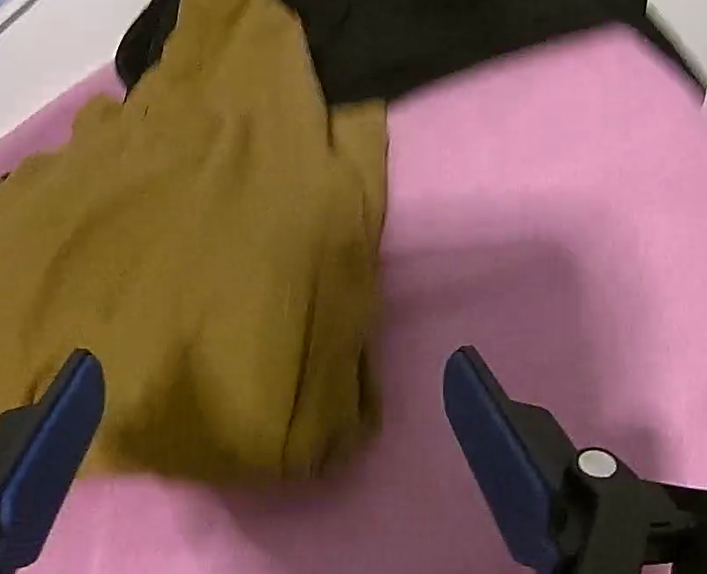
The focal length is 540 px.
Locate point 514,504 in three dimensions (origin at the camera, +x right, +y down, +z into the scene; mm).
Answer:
(26, 35, 79)

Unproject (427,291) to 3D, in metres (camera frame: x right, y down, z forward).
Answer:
(0.023, 0.002, 0.167)

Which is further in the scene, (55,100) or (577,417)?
(55,100)

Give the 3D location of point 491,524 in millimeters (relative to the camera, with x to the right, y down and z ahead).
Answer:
(34, 57, 118)

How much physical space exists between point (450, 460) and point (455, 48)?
0.174m

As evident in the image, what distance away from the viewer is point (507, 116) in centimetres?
19.7

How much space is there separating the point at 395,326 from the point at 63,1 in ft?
1.304

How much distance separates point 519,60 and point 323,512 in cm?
19.1

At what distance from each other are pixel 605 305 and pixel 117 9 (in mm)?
417

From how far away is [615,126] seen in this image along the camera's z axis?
6.58 inches

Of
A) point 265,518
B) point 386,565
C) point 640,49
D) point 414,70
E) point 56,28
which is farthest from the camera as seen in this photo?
point 56,28

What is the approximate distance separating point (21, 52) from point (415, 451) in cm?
46.5

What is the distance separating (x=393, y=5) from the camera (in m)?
0.247

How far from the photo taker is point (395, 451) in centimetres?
14.0

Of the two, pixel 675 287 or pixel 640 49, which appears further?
pixel 640 49

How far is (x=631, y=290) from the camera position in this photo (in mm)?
134

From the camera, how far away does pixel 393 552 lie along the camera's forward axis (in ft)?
0.404

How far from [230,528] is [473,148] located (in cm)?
15.4

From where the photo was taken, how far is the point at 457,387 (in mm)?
104

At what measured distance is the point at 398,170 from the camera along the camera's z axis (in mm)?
208

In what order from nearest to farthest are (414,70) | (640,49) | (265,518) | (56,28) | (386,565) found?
(386,565) < (265,518) < (640,49) < (414,70) < (56,28)

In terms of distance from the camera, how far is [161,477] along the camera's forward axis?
0.540 ft

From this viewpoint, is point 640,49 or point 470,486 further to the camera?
point 640,49
